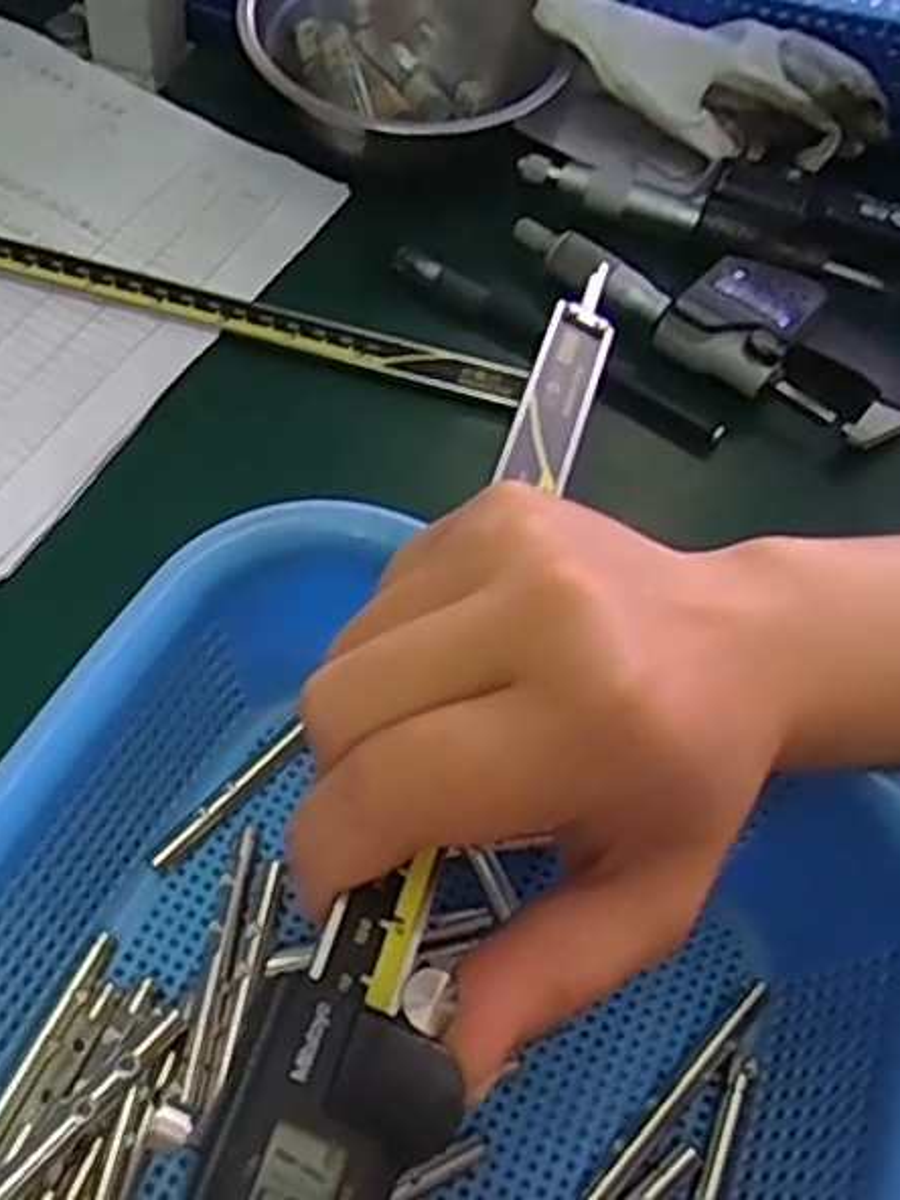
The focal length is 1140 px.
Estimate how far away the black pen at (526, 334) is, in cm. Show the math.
Edge pixels: (396, 251), (719, 439)
Real span parallel to the image plane ≈ 14.0 cm
Apparent span = √((719 − 396)² + (439 − 251)²) = 374 px
Distance = focal length × real span / apparent span = 1140 × 14.0 / 374 = 42.7 cm
